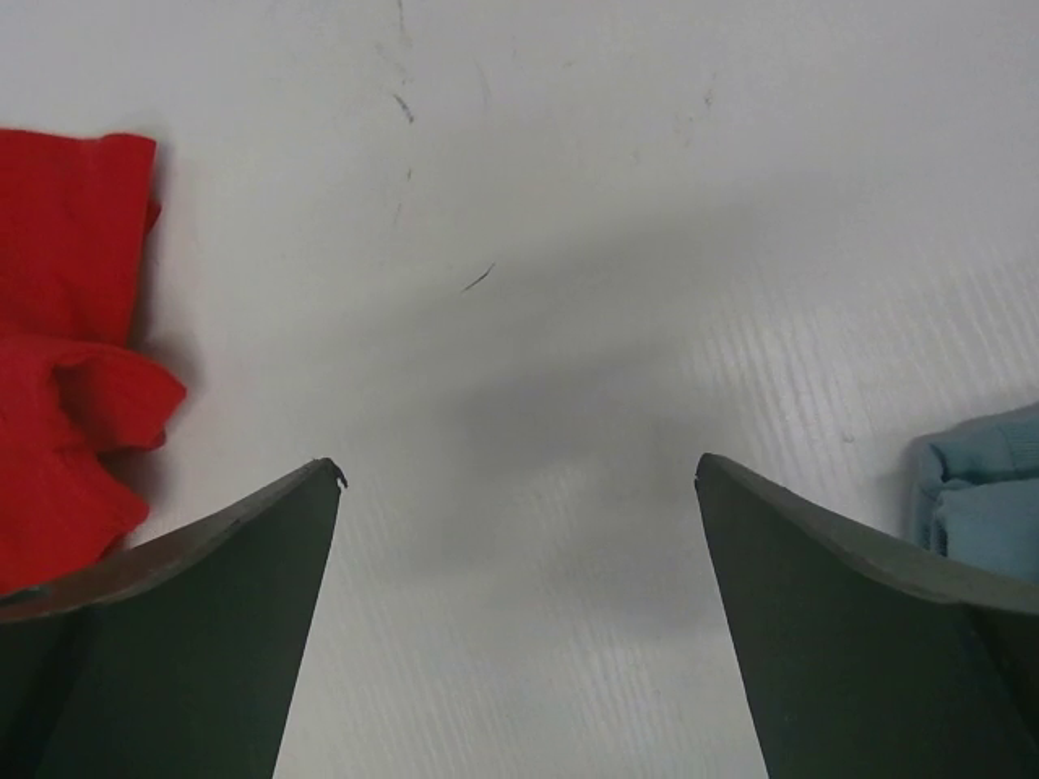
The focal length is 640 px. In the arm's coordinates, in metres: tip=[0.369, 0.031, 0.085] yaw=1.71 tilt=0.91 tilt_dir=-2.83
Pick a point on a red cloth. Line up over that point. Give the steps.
Red cloth: at (81, 398)
Going straight down, the gripper lands at: (559, 451)
Offset right in the image ≈ -0.160 m
Offset up in the image ≈ 0.018 m
Image right, in the arm's axes = (cos(yaw), sin(yaw)) = (cos(1.71), sin(1.71)) = (-0.139, 0.990)
Image up, in the arm's axes = (-sin(yaw), cos(yaw)) = (-0.990, -0.139)
Move = offset right · image right + offset up · image up = -0.160 · (-0.139, 0.990) + 0.018 · (-0.990, -0.139) = (0.004, -0.161) m
New position = tip + move = (0.369, 0.031) + (0.004, -0.161) = (0.373, -0.130) m
Length of the move = √(0.004² + (-0.161)²) = 0.161 m
Already lined up (within 0.02 m)? 0.161 ≥ 0.02, so no
